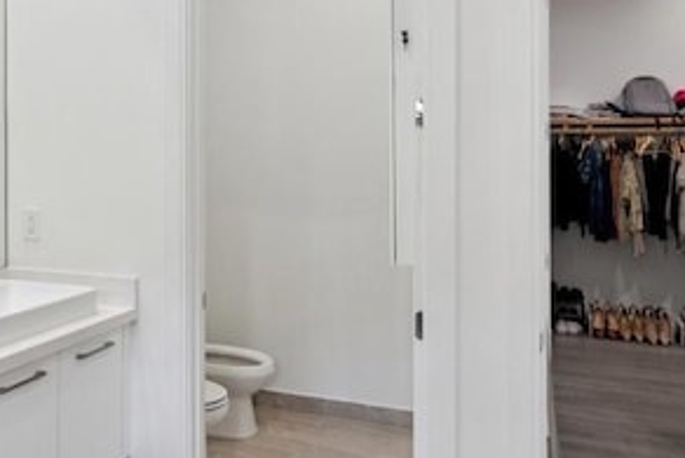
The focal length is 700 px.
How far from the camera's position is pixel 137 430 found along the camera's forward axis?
214 centimetres

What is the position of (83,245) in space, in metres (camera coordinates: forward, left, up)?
(2.14, 0.83, -0.05)

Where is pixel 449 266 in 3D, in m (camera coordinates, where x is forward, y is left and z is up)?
(1.81, -0.25, -0.09)

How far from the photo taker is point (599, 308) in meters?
5.57

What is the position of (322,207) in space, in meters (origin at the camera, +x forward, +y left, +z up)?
(3.44, 0.11, 0.11)

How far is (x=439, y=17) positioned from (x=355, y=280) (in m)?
1.84

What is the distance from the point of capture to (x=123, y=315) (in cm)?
204

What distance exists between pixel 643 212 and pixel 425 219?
3.82 meters

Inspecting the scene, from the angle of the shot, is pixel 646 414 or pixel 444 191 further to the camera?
pixel 646 414

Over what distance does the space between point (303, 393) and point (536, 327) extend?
1.95 metres

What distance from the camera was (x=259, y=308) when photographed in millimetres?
3566

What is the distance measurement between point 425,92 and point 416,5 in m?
0.29

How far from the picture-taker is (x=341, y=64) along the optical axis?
11.0ft

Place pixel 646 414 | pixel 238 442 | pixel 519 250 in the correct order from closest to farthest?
pixel 519 250
pixel 238 442
pixel 646 414

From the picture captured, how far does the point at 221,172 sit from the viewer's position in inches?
141

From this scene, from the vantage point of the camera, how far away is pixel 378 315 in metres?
3.40

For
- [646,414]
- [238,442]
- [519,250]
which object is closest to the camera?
[519,250]

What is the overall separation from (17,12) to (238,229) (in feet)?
5.58

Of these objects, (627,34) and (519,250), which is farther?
(627,34)

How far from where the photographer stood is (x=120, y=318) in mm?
2027

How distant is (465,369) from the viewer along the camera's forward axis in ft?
6.06

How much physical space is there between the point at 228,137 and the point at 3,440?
217cm

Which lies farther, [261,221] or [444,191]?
[261,221]
